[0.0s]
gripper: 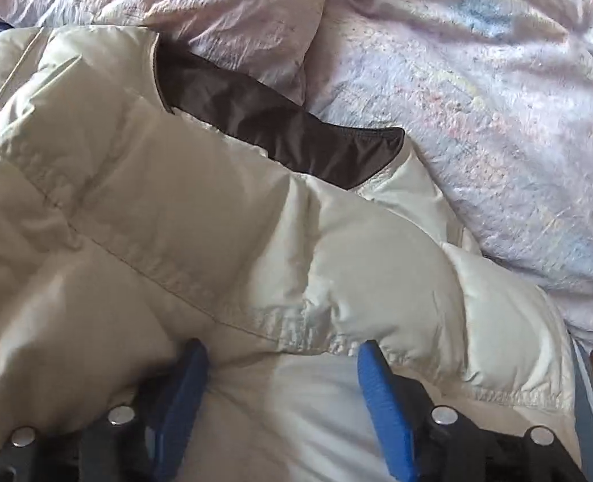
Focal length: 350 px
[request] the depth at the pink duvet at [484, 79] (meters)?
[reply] 0.256 metres
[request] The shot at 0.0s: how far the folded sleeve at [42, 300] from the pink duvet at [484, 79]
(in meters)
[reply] 0.338 metres
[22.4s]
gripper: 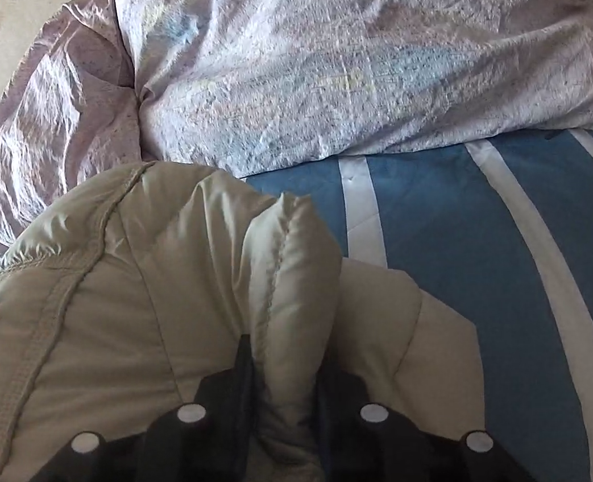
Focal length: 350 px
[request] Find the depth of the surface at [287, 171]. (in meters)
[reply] 0.365 metres
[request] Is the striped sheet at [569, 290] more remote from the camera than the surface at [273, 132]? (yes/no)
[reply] no
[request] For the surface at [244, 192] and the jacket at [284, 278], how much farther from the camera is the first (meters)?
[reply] 0.041 metres
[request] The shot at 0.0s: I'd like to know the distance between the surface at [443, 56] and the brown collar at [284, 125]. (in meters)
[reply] 0.159 metres
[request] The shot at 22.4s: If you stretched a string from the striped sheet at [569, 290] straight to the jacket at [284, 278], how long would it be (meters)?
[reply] 0.193 metres
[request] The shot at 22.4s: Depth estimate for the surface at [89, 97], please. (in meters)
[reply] 0.371 metres
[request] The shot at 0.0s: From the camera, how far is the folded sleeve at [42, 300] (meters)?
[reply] 0.069 metres
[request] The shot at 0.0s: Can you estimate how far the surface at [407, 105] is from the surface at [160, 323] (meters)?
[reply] 0.240 metres
